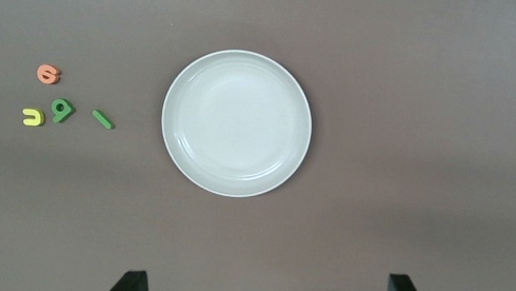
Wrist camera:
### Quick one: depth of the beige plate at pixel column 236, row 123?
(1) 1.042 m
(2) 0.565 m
2

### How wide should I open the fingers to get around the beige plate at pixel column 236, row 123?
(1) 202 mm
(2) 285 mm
1

